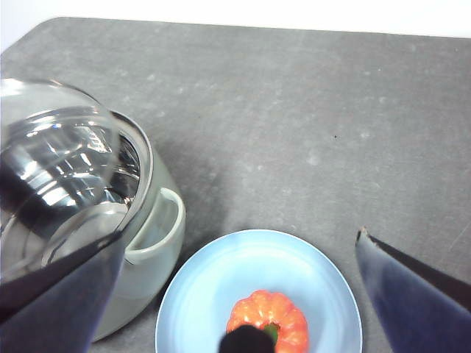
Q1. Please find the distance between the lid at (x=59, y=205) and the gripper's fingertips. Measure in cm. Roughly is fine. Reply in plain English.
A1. The Euclidean distance from the gripper fingertips to the lid at (x=59, y=205) is 35 centimetres.

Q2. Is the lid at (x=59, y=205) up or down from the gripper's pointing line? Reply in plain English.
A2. In the gripper frame, pointing straight at the lid at (x=59, y=205) requires the gripper to move down.

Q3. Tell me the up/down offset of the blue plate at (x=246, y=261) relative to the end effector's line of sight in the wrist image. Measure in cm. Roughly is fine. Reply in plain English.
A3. The up/down move of the end effector in its own frame that lines it up with the blue plate at (x=246, y=261) is 16 centimetres down.

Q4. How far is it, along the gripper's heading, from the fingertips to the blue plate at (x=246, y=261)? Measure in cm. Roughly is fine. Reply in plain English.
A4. Moving straight along its axis, the tool tip reaches the level of the blue plate at (x=246, y=261) after 20 centimetres.

